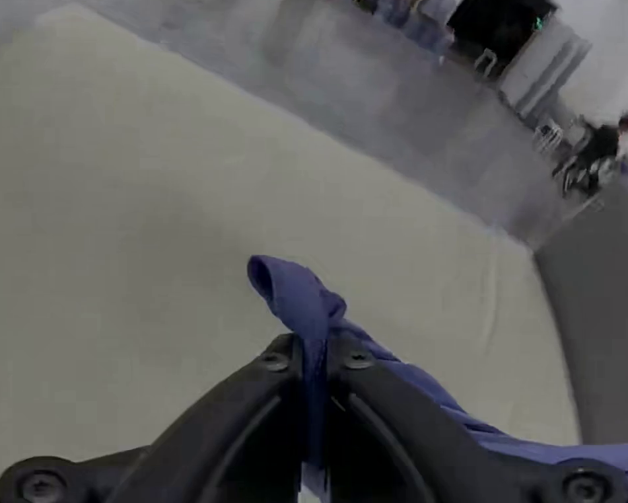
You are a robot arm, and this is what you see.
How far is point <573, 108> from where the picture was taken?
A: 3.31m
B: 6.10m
B
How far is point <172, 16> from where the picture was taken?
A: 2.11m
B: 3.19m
A
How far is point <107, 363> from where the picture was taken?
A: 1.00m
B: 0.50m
B
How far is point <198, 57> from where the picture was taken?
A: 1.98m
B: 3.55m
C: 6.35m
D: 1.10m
A
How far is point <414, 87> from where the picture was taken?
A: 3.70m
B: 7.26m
A
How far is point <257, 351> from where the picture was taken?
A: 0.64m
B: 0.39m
A
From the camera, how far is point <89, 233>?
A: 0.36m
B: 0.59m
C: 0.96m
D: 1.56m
B
